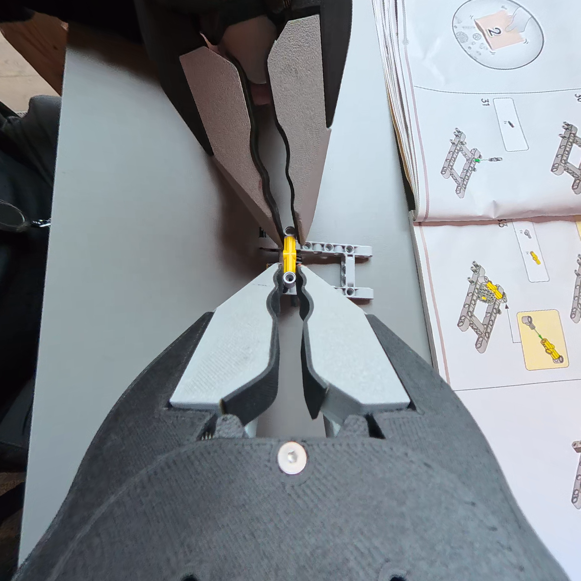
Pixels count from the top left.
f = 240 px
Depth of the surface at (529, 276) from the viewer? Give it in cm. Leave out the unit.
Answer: 18.6
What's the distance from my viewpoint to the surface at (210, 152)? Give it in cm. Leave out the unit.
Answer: 12.9
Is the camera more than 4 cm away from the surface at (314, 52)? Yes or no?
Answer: Yes
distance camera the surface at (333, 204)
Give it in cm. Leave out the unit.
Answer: 19.7
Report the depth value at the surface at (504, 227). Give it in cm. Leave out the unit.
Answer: 19.3
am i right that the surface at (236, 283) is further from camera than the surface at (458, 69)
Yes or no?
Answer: No
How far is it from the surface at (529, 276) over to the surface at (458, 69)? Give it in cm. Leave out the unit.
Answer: 19.1
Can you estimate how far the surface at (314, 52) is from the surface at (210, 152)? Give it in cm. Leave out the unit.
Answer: 6.6
